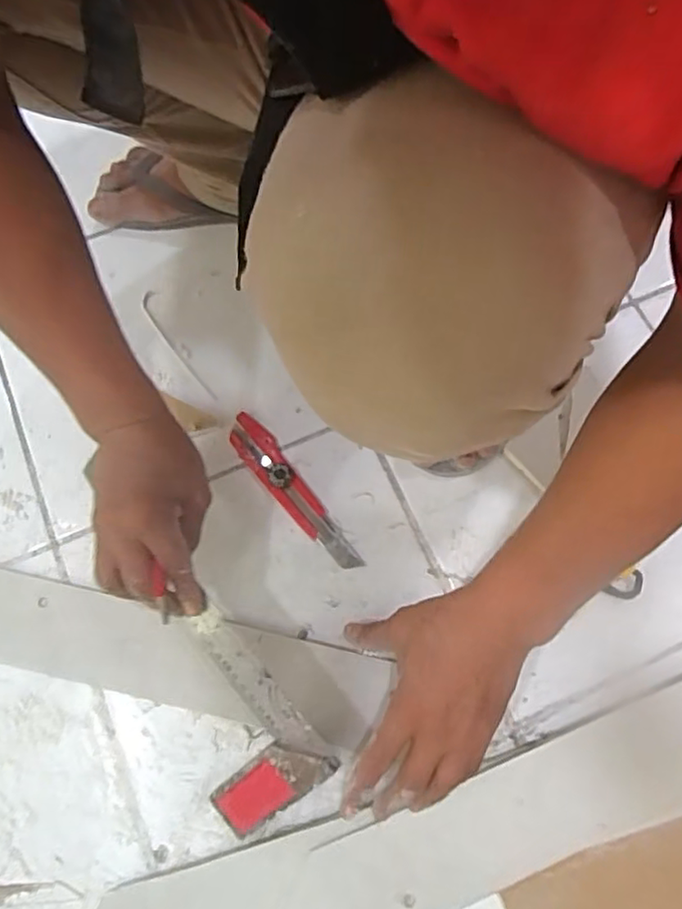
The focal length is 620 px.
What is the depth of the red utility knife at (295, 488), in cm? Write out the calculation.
Edges: (234, 420), (358, 568)
Actual span across the line of sight ~ 17.0 cm
Apparent span = sqrt((358 - 234)**2 + (568 - 420)**2) = 193 px
Depth = focal length * actual span / apparent span = 620 * 17.0 / 193 = 54.6 cm
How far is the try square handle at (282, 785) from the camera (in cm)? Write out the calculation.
Edges: (233, 833), (336, 758)
Actual span across the line of sight ~ 9.3 cm
Apparent span = sqrt((336 - 233)**2 + (833 - 758)**2) = 127 px
Depth = focal length * actual span / apparent span = 620 * 9.3 / 127 = 45.4 cm
